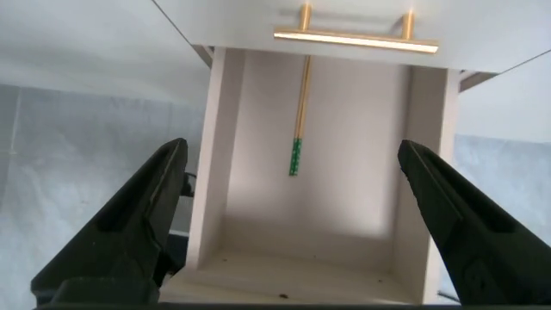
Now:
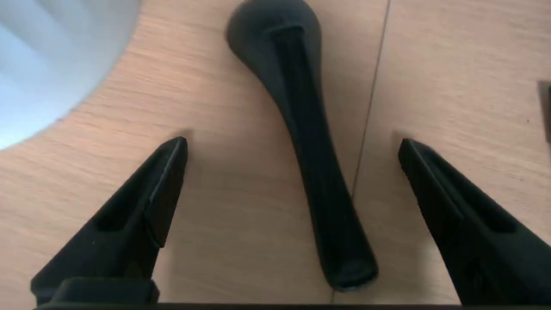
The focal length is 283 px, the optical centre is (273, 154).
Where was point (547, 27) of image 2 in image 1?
out of view
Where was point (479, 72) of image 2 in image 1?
out of view
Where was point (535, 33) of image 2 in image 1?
out of view
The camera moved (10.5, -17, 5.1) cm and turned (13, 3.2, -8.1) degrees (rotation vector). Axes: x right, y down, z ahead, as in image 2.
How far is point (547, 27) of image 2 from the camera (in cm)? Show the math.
In image 1: out of view, so can't triangulate
Depth ~ 15.3 cm
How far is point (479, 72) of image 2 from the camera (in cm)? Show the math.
In image 1: out of view, so can't triangulate
Depth ~ 14.6 cm
